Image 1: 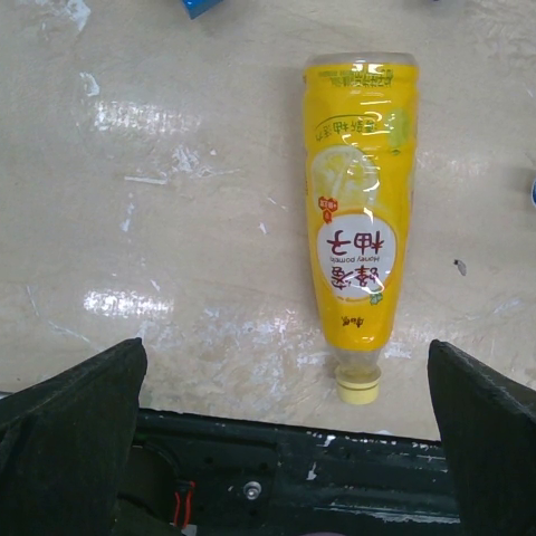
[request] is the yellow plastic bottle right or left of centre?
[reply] right
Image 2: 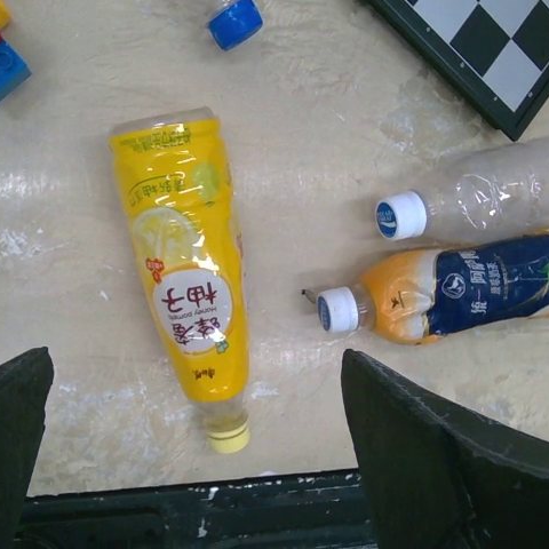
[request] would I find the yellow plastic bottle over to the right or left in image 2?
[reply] left
